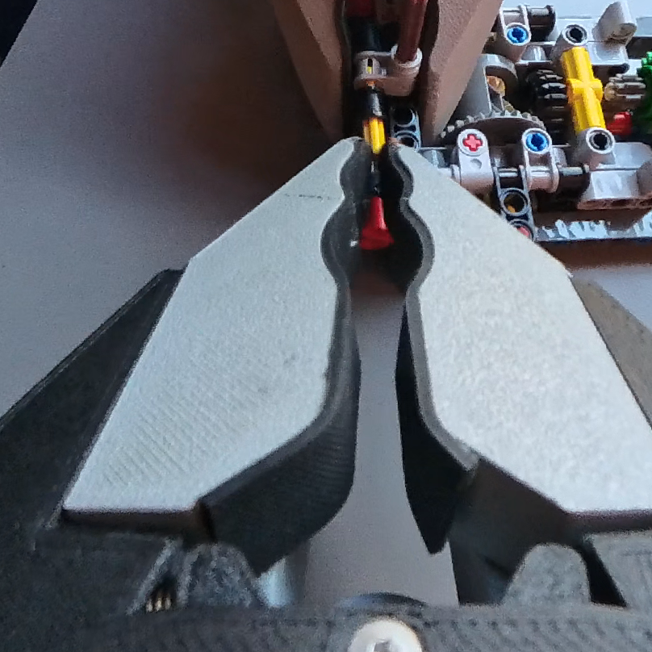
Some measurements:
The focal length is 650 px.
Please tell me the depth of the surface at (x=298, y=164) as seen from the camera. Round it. 0.18 metres
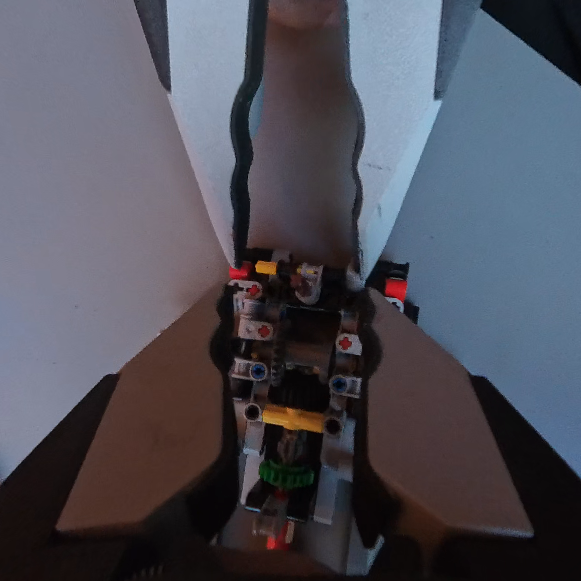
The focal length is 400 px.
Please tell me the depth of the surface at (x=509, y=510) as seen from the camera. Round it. 0.06 metres
